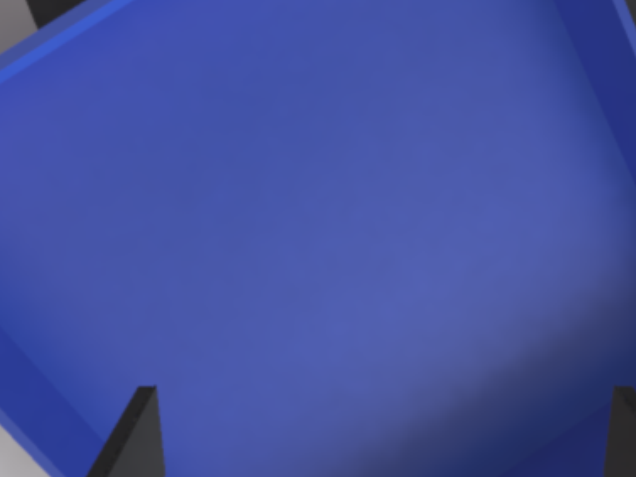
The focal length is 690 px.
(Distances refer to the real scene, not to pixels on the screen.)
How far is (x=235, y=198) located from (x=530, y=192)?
134 mm

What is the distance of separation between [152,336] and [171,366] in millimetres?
16

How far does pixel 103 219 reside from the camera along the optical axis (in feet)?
0.932

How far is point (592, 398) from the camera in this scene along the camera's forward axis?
353mm

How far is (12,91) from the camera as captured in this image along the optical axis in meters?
0.265

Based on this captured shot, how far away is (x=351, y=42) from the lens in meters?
0.281

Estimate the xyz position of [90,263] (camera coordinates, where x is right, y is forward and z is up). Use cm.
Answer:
(-9.3, 28.8, -1.0)

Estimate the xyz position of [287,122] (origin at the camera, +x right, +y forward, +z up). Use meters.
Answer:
(-0.012, 0.286, 0.048)

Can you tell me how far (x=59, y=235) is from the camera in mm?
283

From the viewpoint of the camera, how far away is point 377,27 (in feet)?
0.922

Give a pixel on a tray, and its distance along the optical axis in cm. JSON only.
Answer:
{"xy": [333, 230], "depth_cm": 30.2}

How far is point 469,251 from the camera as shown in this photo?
1.039 feet

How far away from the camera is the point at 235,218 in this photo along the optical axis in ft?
0.962

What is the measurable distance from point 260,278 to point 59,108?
0.105 m
